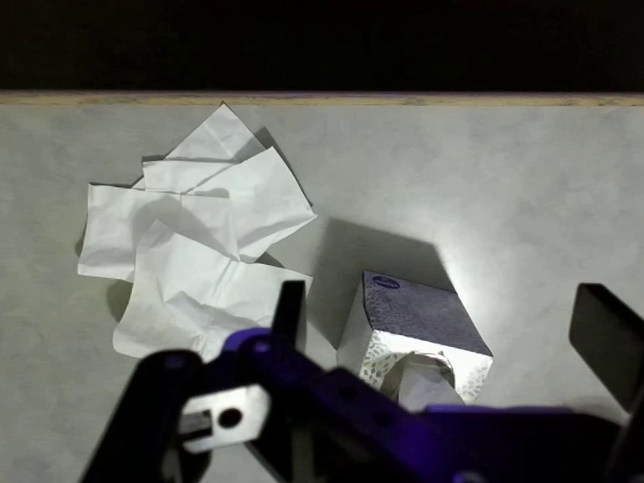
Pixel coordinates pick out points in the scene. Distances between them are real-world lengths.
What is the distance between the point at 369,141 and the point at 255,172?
0.396 ft

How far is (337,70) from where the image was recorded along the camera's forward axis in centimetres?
122.4

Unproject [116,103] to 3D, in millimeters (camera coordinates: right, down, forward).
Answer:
(-199, -134, 493)

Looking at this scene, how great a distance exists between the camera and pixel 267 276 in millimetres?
533

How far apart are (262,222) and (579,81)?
1086 mm

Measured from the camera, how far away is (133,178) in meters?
0.517

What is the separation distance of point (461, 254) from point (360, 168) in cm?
15.0

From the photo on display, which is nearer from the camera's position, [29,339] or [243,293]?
[243,293]

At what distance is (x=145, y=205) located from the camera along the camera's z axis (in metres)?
0.521

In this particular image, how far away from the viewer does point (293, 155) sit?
506mm

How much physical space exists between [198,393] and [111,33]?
1310 millimetres

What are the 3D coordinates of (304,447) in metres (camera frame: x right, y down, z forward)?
(-0.003, 0.040, 0.096)

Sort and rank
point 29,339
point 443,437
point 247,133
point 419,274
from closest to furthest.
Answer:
1. point 443,437
2. point 247,133
3. point 419,274
4. point 29,339

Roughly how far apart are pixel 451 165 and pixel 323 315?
0.222 metres

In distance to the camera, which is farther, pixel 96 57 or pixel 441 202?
pixel 96 57

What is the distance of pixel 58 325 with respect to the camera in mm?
582

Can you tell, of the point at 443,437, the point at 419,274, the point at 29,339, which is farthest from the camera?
the point at 29,339

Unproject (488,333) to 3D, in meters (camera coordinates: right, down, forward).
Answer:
(0.198, 0.110, 0.577)

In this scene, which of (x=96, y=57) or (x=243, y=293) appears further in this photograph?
(x=96, y=57)

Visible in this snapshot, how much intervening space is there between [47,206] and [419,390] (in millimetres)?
418

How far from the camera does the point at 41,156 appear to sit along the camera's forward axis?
1.681 ft

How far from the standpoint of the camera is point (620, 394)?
0.423 ft

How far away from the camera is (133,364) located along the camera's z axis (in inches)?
23.61
